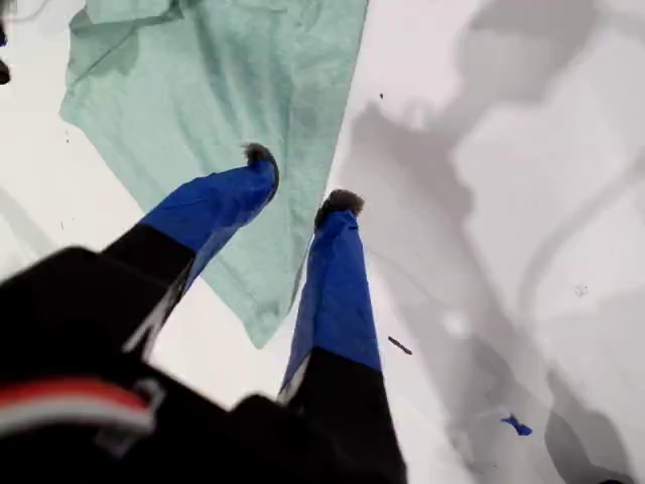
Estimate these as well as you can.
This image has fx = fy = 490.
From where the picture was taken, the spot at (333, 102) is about 26.1 centimetres away.
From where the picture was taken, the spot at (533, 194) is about 22.6 centimetres away.
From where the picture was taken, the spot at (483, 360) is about 25.7 centimetres away.
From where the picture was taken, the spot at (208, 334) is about 36.3 centimetres away.
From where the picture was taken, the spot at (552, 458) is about 25.1 centimetres away.
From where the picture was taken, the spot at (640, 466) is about 23.3 centimetres away.
